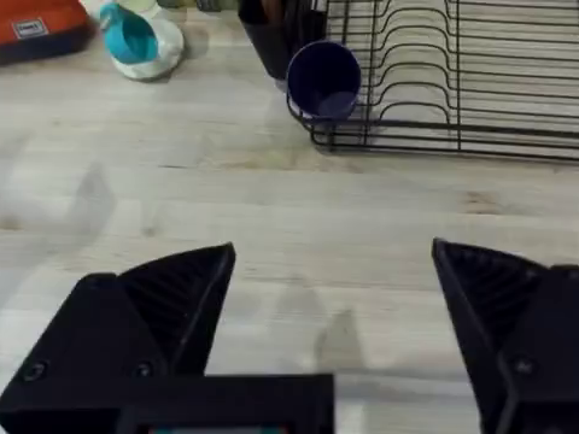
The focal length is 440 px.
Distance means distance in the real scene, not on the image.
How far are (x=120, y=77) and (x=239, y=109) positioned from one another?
177 millimetres

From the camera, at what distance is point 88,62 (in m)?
0.633

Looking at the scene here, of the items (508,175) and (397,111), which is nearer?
(508,175)

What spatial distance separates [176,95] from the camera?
1.949ft

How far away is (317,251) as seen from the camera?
1.632ft

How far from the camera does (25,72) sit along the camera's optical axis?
0.641m

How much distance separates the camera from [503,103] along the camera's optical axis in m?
0.524

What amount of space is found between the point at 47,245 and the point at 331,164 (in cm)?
34.8

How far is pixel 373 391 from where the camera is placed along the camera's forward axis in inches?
17.42

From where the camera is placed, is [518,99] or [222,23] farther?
[222,23]

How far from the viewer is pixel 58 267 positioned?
0.535 metres

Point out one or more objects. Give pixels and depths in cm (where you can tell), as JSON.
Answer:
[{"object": "navy cup", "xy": [322, 80], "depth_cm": 50.0}, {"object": "black wire rack", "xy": [503, 72]}]

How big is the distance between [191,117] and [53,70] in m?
0.219

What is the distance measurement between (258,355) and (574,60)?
0.527 metres

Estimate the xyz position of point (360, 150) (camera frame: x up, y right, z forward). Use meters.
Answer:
(0.082, 0.086, 0.531)

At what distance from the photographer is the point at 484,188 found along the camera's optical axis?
1.618ft

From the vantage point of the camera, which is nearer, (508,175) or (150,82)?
(508,175)

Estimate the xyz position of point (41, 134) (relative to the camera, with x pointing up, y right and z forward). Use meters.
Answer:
(0.108, -0.320, 0.602)
